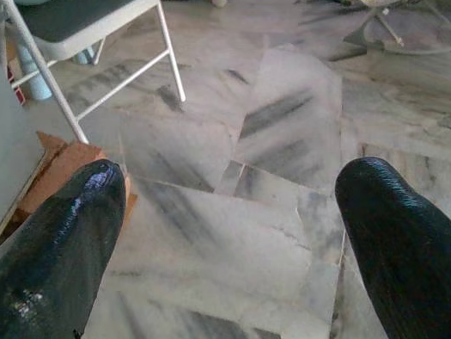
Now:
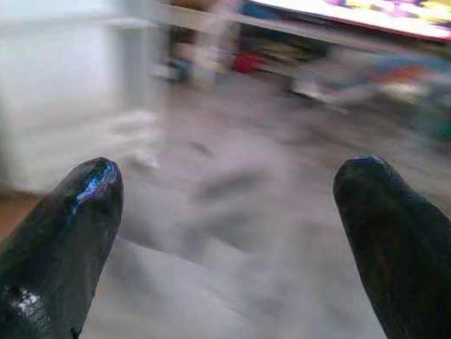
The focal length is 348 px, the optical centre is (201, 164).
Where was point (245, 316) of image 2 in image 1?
[312, 252]
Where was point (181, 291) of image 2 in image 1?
[241, 232]
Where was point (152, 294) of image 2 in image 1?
[211, 238]
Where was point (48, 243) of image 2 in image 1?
on the gripper
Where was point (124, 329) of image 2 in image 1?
[189, 276]
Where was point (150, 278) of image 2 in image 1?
[206, 221]
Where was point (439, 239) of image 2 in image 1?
on the gripper
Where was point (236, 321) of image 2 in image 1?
[304, 258]
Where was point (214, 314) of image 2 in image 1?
[280, 253]
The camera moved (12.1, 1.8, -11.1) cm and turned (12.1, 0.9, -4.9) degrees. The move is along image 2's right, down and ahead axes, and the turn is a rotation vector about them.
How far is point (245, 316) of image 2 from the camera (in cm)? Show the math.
In image 1: (312, 252)
Lens distortion: small
With the camera's turn undone = (312, 252) rotated by (-12.1, -0.9, 4.9) degrees = (303, 345)
Shift in x = 303 - 245 = 58 px
Pixels from centre = 303 - 201 = 102 px
Depth = (focal length * move right - pixels from centre * move ahead) / shift = (348 * 12.1 - 102 * (-11.1)) / 58 = (4210.8 - (-1132.2)) / 58 = 5343 / 58 = 92.1 cm
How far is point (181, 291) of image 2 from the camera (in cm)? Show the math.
In image 1: (241, 232)
Lens distortion: small
With the camera's turn undone = (241, 232) rotated by (-12.1, -0.9, 4.9) degrees = (228, 316)
Shift in x = 228 - 181 = 47 px
Pixels from centre = 228 - 201 = 27 px
Depth = (focal length * move right - pixels from centre * move ahead) / shift = (348 * 12.1 - 27 * (-11.1)) / 47 = (4210.8 - (-299.7)) / 47 = 4510.5 / 47 = 96.0 cm
